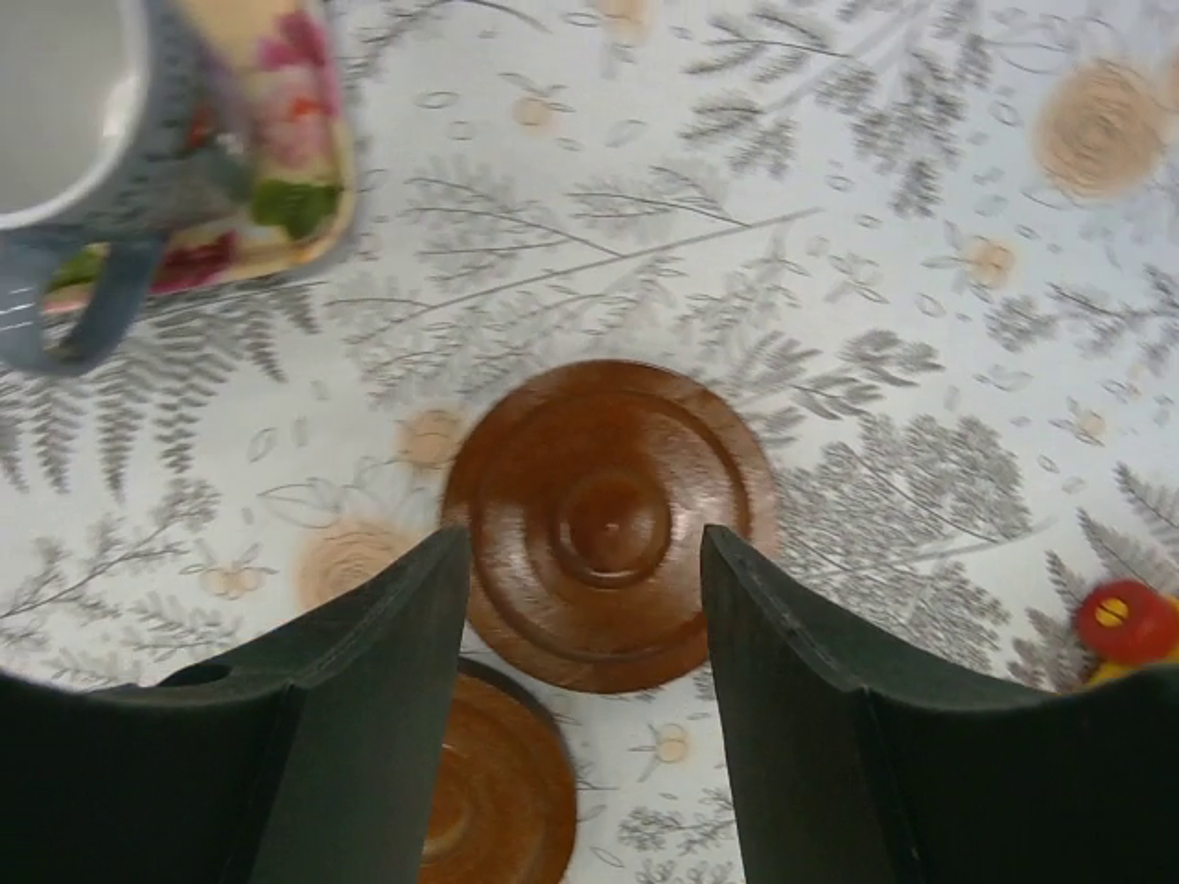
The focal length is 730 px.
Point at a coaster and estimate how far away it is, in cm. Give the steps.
Position in the image: (586, 487)
Endpoints: (512, 662), (694, 382)
Apparent span = sqrt((694 - 512)**2 + (662 - 382)**2) = 334 px
Real span ~ 10.8 cm
Distance = focal length * real span / apparent span = 730 * 10.8 / 334 = 23.6 cm
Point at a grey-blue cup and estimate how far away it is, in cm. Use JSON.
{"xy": [124, 118], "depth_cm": 13.2}
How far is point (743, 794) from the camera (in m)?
0.108
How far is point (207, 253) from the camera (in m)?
0.220
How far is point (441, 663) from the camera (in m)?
0.121
